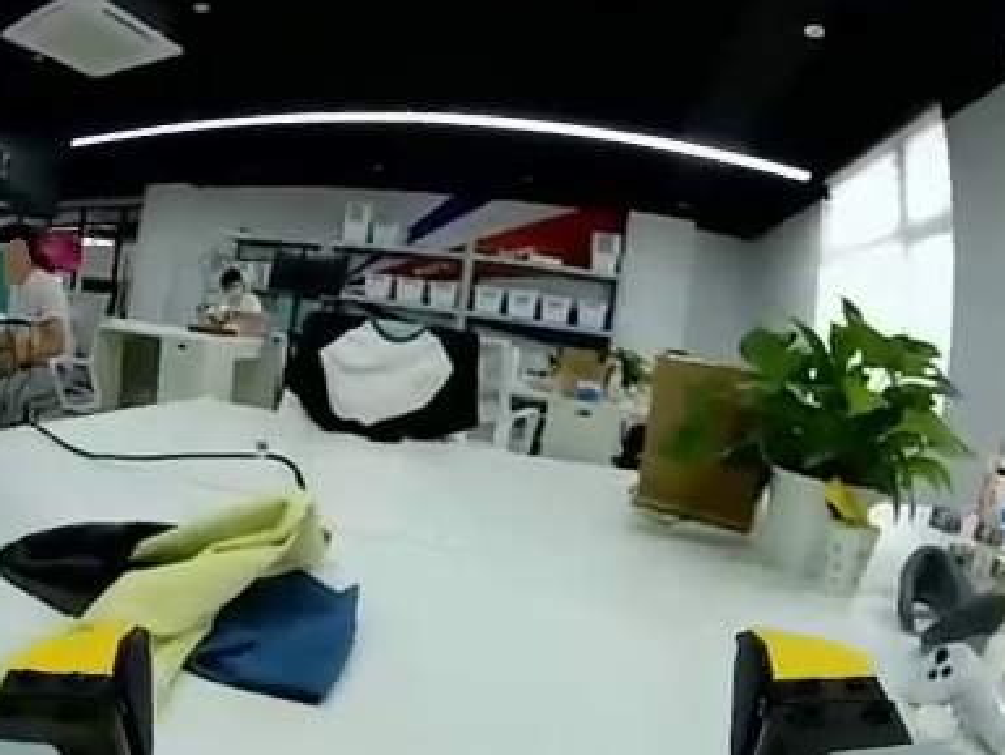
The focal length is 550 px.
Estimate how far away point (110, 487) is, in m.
0.58
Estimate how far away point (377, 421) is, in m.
1.22
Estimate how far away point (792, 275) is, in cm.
391.9
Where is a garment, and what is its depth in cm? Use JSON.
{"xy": [202, 586], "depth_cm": 32.0}
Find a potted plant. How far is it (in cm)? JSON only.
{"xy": [828, 429], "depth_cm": 55.4}
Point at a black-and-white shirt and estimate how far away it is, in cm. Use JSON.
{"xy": [390, 377], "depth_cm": 129.3}
